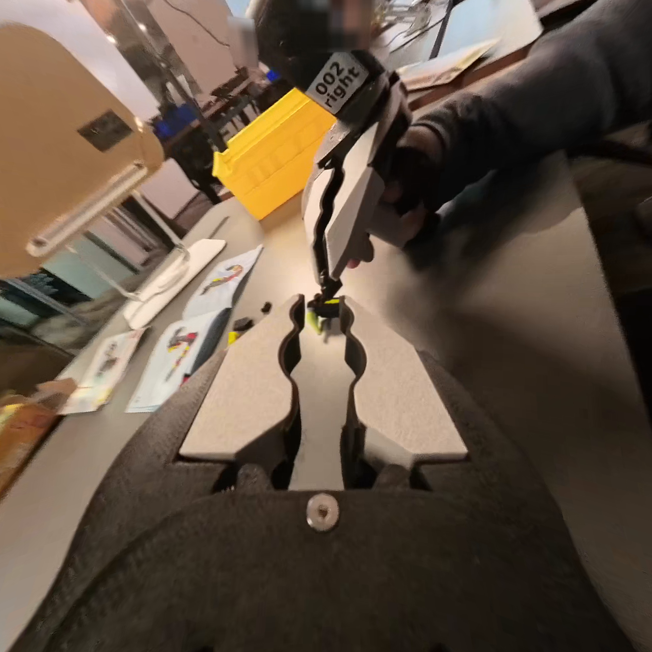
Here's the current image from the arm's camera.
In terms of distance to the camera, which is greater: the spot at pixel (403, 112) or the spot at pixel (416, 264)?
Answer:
spot at pixel (416, 264)
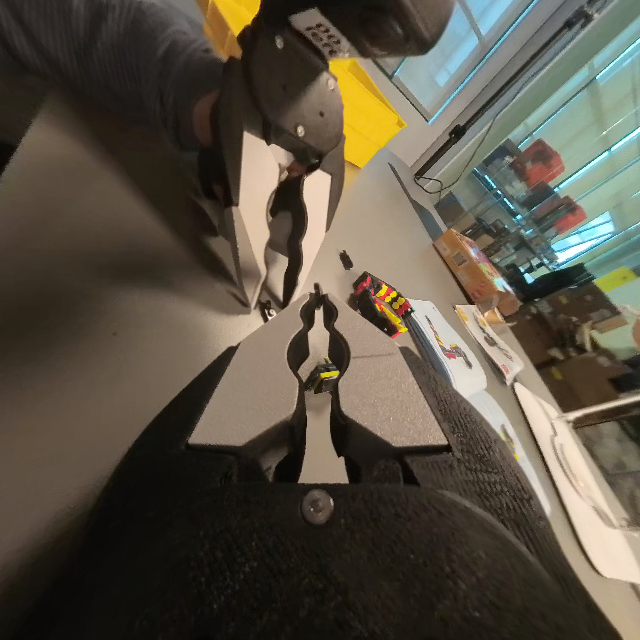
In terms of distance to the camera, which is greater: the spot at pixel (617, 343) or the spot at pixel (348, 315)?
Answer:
spot at pixel (617, 343)
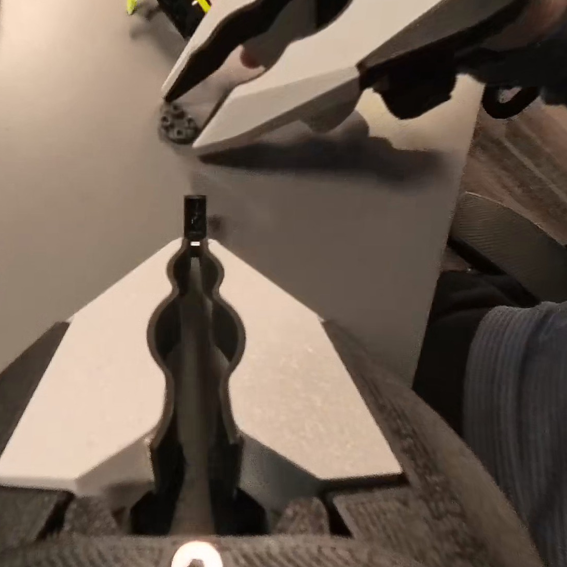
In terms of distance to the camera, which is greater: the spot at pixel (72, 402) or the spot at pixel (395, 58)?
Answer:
spot at pixel (395, 58)
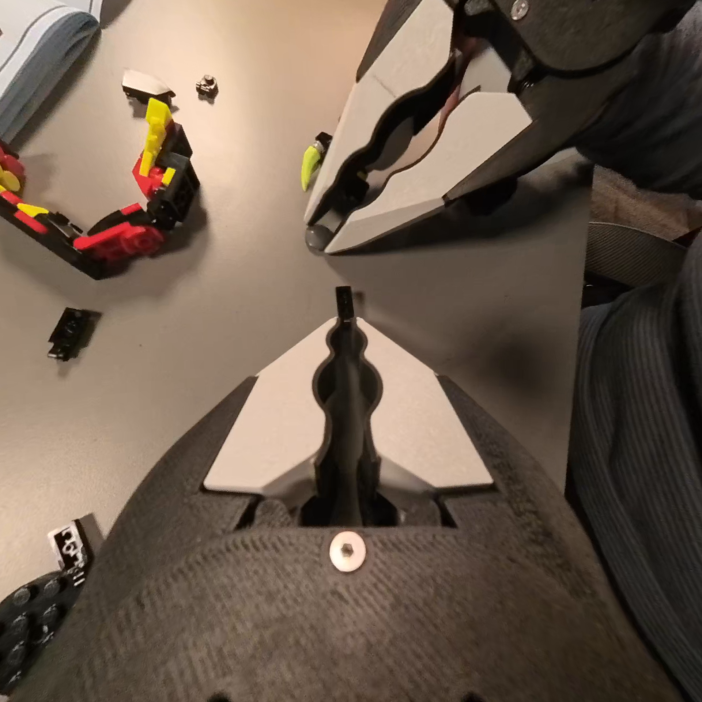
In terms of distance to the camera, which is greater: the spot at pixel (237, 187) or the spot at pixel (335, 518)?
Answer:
spot at pixel (237, 187)
